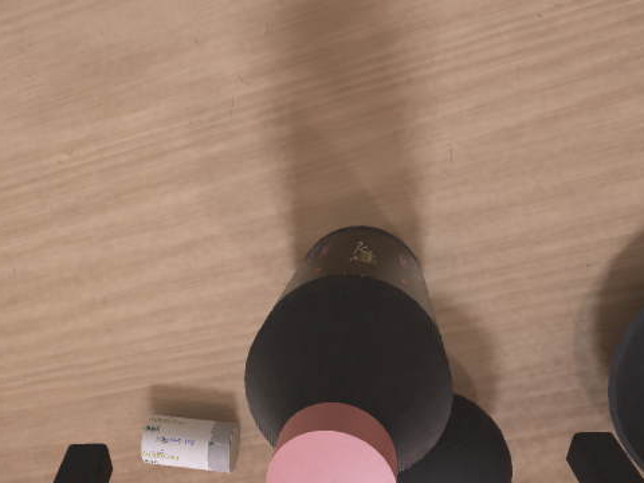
depth to the bottle @ (350, 364) ... 146 mm
the battery @ (191, 443) farther than the ball @ (464, 451) by ... 53 mm
depth at the surface at (455, 357) ... 289 mm
depth of the surface at (336, 101) ... 270 mm
depth to the surface at (510, 238) ... 274 mm
